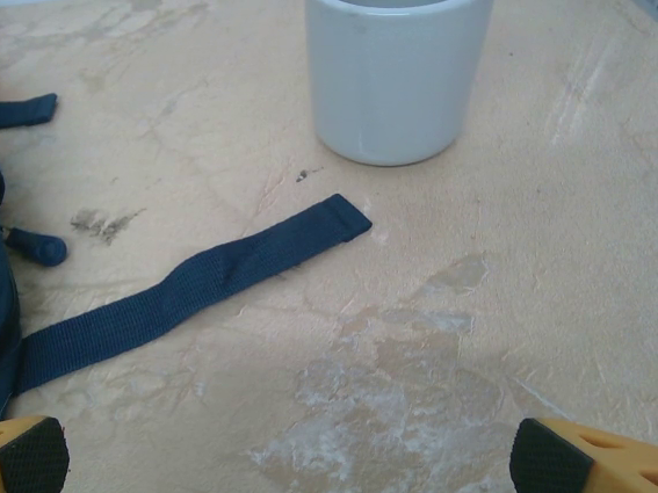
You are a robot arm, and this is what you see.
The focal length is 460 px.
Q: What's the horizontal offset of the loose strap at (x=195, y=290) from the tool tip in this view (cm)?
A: Roughly 3.7 centimeters to the left.
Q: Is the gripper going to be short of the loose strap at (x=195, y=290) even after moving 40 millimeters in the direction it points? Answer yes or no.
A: yes
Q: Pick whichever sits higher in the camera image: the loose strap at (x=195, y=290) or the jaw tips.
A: In the camera image, the loose strap at (x=195, y=290) appears higher than the jaw tips.
